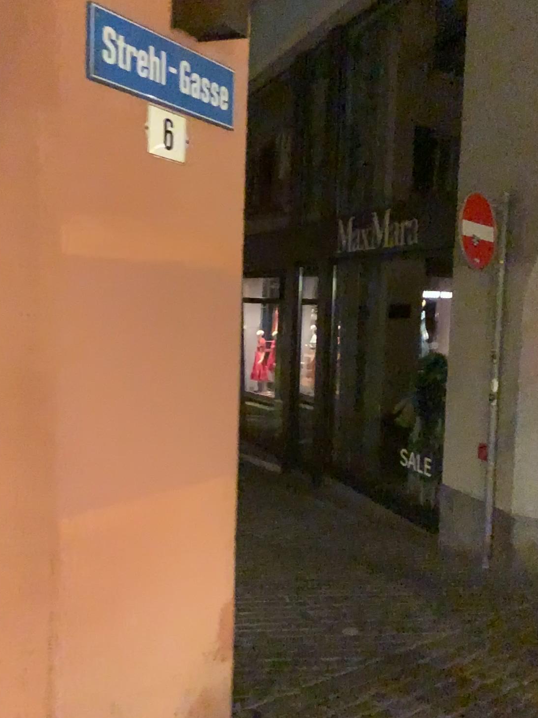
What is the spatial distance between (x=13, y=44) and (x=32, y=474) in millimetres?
1199

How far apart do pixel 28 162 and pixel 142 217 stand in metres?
0.42

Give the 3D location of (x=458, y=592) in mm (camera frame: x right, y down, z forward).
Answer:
(1193, 1467, 4929)

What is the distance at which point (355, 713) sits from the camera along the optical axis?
11.0ft

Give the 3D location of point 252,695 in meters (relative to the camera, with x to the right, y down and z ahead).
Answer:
(-0.07, 1.49, 3.47)

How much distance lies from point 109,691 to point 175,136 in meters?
1.81

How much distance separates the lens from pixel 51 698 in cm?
232

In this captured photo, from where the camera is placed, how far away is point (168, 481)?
8.88ft

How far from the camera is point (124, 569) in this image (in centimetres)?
252

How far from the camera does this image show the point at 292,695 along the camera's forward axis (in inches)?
138

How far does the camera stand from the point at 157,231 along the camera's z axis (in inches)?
101

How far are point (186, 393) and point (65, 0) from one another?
1303 millimetres

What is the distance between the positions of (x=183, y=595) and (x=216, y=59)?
6.25 feet

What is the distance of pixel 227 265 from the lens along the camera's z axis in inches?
116

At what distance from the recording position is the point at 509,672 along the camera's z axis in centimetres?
386

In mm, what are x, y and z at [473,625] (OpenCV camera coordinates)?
(1149, 1498, 4409)

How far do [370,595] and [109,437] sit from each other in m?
2.89

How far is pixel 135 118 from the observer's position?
239 centimetres
